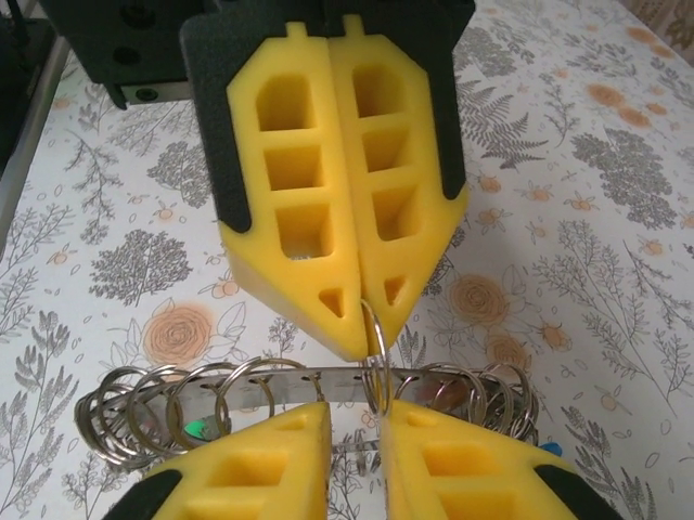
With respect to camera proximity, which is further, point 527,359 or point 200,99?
point 527,359

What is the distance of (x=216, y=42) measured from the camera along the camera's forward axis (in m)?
0.074

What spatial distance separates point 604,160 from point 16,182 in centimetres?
49.1

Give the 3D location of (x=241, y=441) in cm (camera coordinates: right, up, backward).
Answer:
(-1.9, -3.1, -7.2)

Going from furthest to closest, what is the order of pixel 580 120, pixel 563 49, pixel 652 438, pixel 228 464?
pixel 563 49 > pixel 580 120 > pixel 652 438 > pixel 228 464

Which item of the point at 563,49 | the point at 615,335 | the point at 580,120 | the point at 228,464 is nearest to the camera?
the point at 228,464

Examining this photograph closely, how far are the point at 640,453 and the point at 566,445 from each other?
1.71 inches

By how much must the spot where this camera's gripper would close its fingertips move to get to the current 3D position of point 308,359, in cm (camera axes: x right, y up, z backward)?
(-2.6, -2.4, -16.0)

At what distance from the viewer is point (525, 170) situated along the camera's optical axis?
37.2cm

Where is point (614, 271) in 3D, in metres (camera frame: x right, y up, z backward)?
(0.199, -0.009, -0.316)

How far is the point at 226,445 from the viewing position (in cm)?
7.1

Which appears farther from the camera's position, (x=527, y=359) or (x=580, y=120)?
(x=580, y=120)

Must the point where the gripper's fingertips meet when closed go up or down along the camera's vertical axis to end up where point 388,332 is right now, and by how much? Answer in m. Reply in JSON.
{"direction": "up", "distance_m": 0.021}

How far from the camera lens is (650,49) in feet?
1.744

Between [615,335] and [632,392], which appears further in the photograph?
[615,335]

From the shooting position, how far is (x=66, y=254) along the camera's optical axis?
0.278 metres

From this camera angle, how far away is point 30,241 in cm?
28.1

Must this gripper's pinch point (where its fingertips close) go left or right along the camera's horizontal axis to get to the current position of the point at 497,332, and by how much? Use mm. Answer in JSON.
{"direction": "right", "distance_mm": 95}

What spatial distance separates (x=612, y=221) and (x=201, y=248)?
324 mm

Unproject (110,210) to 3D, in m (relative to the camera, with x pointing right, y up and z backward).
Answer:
(-0.173, 0.035, -0.303)

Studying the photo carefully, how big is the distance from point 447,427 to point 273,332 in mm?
197

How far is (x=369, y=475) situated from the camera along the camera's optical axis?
0.220 metres

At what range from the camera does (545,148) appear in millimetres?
393

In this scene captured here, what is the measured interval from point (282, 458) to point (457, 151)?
0.067m

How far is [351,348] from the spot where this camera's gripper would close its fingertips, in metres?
0.021

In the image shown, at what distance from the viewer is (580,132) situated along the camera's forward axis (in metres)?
0.413

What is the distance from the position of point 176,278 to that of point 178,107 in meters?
0.182
